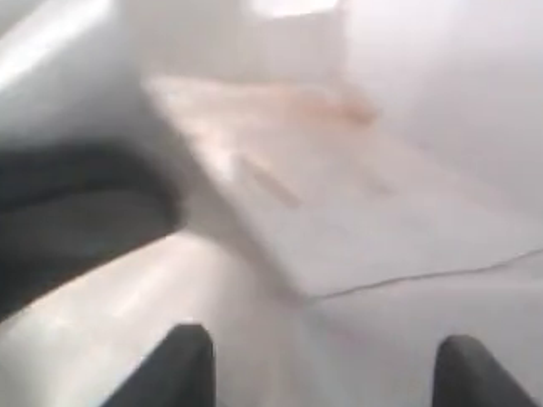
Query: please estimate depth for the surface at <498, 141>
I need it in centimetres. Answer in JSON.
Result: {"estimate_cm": 36.6}
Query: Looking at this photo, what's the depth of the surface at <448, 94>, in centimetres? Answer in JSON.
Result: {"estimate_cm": 38.6}
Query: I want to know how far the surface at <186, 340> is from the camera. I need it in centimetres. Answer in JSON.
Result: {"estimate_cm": 11.1}
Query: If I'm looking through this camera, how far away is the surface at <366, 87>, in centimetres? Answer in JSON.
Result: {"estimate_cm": 41.3}
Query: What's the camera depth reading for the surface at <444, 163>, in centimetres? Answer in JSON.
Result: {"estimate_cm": 37.7}
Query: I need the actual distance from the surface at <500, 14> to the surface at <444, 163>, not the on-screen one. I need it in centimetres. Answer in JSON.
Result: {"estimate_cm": 7.6}
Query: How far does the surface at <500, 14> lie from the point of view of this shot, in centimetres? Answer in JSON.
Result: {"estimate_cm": 38.2}
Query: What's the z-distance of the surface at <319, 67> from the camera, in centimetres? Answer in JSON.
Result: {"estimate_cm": 43.0}
